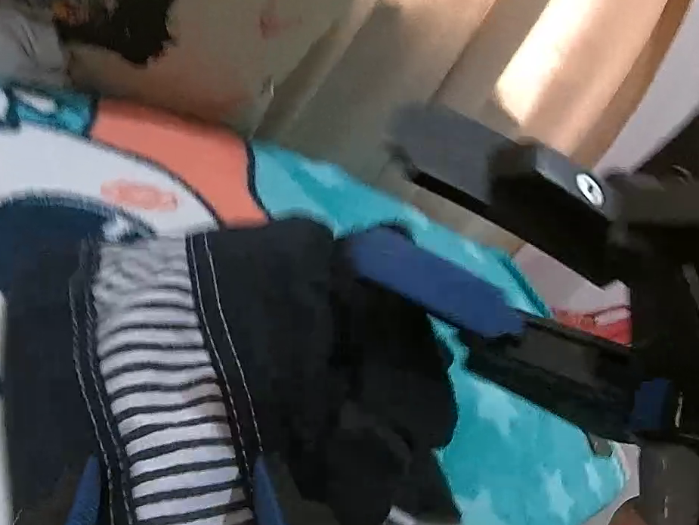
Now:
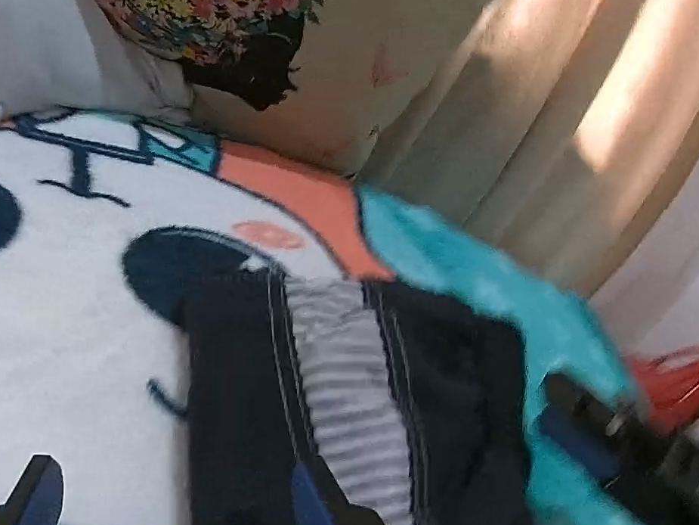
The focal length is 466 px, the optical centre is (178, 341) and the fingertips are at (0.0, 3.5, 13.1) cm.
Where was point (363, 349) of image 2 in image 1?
[169, 305]
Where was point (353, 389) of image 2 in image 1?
[156, 352]
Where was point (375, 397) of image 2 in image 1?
[183, 357]
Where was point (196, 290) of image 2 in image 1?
[28, 262]
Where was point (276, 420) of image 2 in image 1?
[75, 395]
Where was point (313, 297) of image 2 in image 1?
[128, 255]
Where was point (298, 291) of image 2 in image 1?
[114, 251]
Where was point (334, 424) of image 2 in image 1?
[134, 392]
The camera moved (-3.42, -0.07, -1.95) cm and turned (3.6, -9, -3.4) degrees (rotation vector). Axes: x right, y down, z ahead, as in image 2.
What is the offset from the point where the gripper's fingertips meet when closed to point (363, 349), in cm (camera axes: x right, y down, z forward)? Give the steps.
In image 1: (169, 305)
Lens distortion: too large to triangulate
Depth by eye: about 16.1 cm
Right of the camera: about 6.8 cm
Down from the camera: about 0.3 cm
Offset = (right, down, depth) - fingertips = (6.8, 0.3, 16.1) - (0.0, 3.5, 13.1) = (6.8, -3.2, 3.0) cm
Between the fingers? no
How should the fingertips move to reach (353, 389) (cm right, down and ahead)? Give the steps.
In image 1: (156, 352)
Lens distortion: too large to triangulate
Depth by eye: about 15.5 cm
Right of the camera: about 6.1 cm
Down from the camera: about 1.7 cm
Offset = (right, down, depth) - fingertips = (6.1, 1.7, 15.5) - (0.0, 3.5, 13.1) = (6.1, -1.8, 2.4) cm
Between the fingers? no
